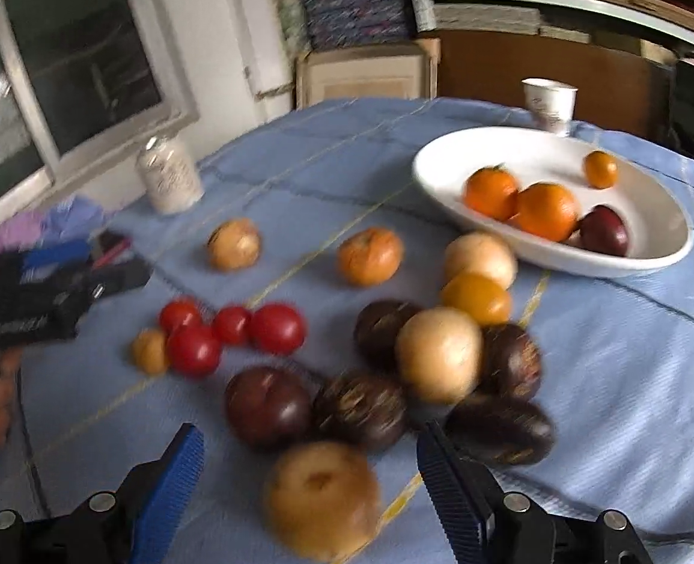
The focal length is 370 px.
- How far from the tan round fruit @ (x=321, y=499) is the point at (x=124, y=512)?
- 66 mm.
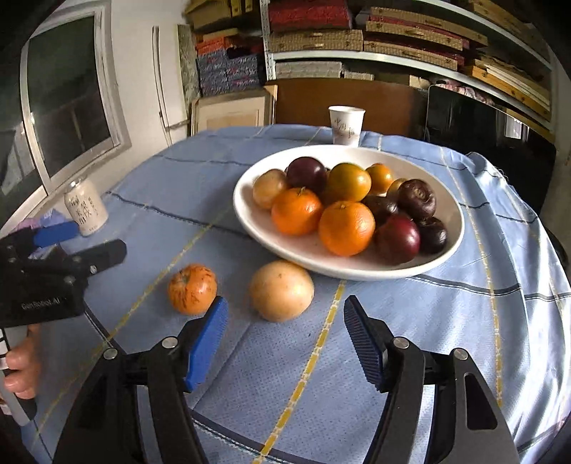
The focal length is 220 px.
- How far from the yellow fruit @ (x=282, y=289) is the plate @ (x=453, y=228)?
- 177 mm.
